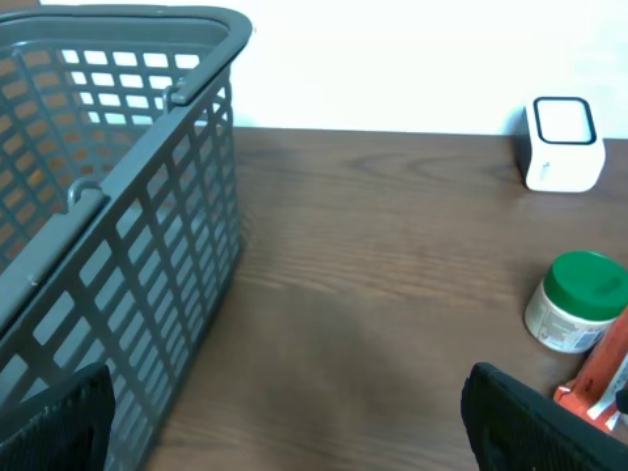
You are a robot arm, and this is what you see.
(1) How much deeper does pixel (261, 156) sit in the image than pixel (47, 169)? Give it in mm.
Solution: approximately 210 mm
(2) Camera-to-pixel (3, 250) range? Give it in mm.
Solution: approximately 432 mm
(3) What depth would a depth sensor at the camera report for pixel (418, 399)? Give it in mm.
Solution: approximately 404 mm
